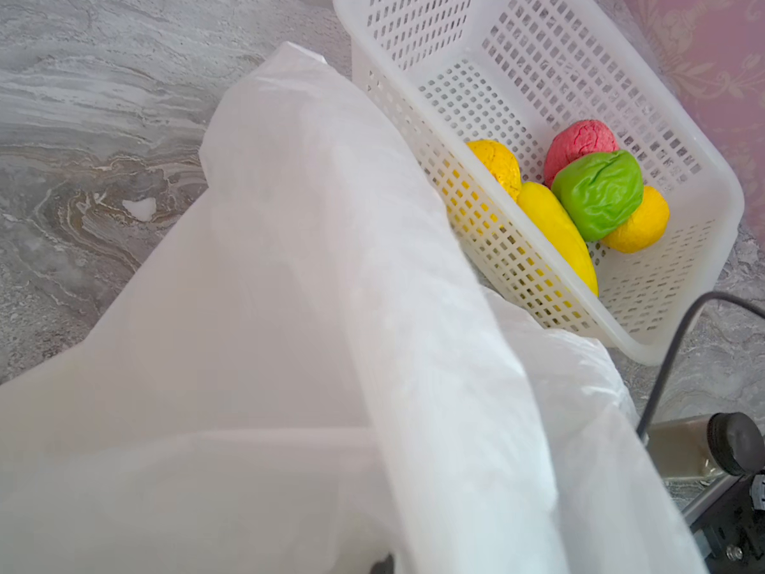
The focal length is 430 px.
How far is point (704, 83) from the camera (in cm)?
66.2
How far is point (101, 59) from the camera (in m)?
0.329
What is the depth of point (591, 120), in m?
0.421
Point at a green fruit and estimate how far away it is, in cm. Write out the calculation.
Location: (599, 182)
Edge pixels: (582, 157), (624, 221)
Apparent size = √((624 − 582)² + (221 − 157)²) = 77 px
Physical size ≈ 6.6 cm
Distance = focal length × physical size ÷ apparent size = 430 × 6.6 ÷ 77 = 36.9 cm
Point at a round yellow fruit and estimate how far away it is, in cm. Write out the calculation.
Location: (510, 170)
Edge pixels: (481, 140), (521, 186)
Apparent size = √((521 − 481)² + (186 − 140)²) = 61 px
Physical size ≈ 4.8 cm
Distance = focal length × physical size ÷ apparent size = 430 × 4.8 ÷ 61 = 33.8 cm
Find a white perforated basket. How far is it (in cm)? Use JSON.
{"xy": [488, 52], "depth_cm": 46.7}
